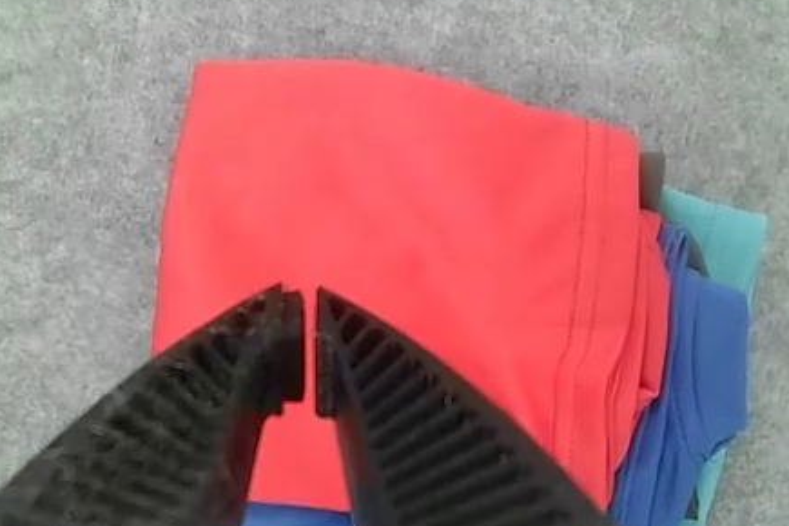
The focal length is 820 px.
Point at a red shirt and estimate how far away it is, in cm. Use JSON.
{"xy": [387, 205], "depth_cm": 27.8}
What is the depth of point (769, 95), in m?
0.364
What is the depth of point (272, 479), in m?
0.242
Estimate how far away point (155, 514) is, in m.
0.085
